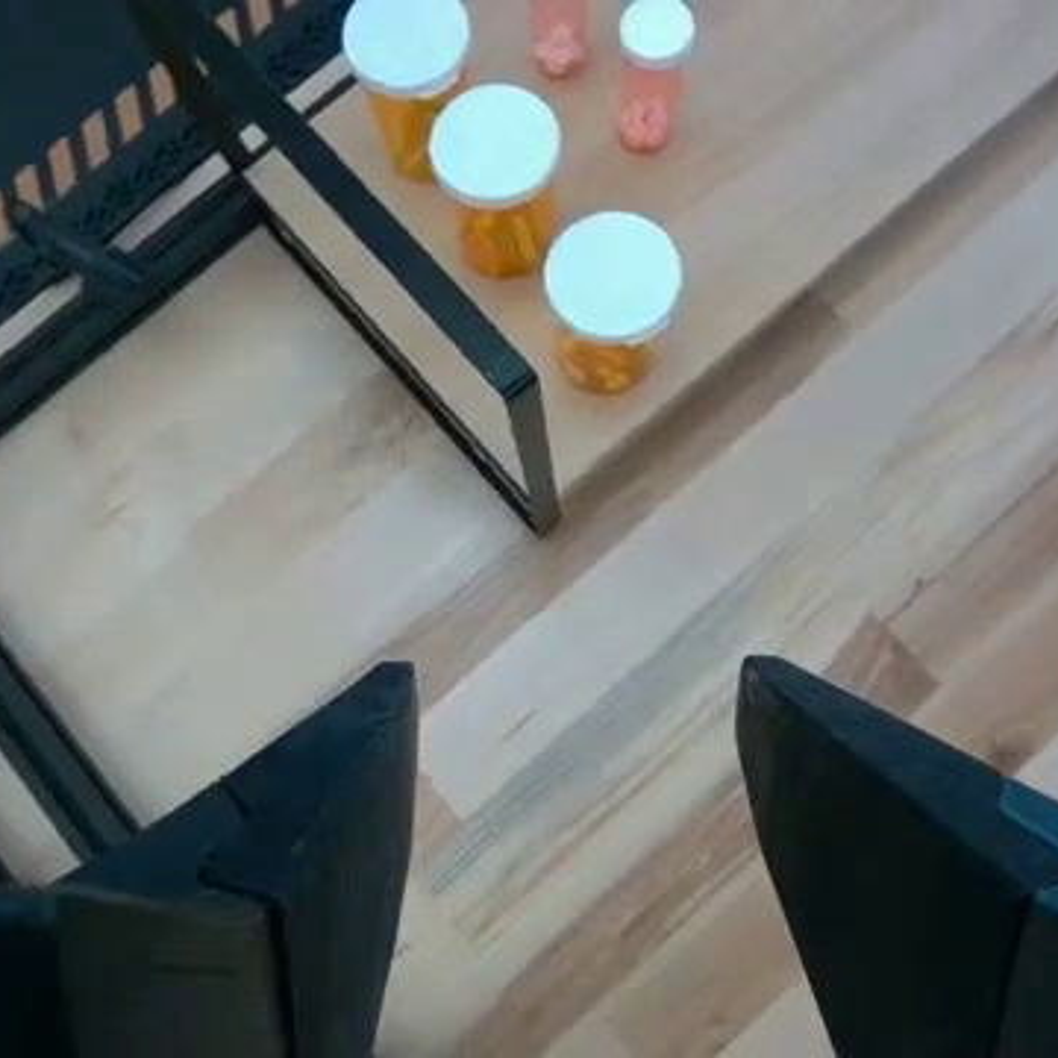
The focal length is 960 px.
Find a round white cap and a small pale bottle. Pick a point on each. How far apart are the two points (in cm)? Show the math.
Round white cap: pixel (612, 265), depth ~ 31.6 cm
Small pale bottle: pixel (665, 57), depth ~ 33.5 cm
Difference in the image plane ~ 8.3 cm
Depth difference = 33.5 - 31.6 = 1.9 cm
Total distance = sqrt(difference in the image plane**2 + depth difference**2) = sqrt(8.3**2 + 1.9**2) = 8.5 cm
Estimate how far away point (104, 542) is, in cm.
42.6
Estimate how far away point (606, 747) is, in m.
0.39
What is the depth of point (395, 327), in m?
0.39
